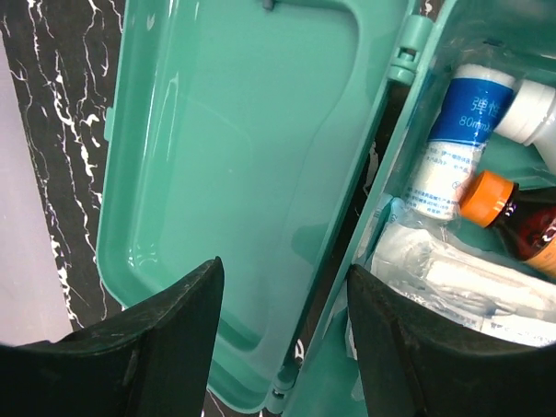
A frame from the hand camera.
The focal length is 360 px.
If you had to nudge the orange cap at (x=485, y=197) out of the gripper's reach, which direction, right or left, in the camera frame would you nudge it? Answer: Right.
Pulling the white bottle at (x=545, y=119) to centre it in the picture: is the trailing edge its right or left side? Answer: Right.
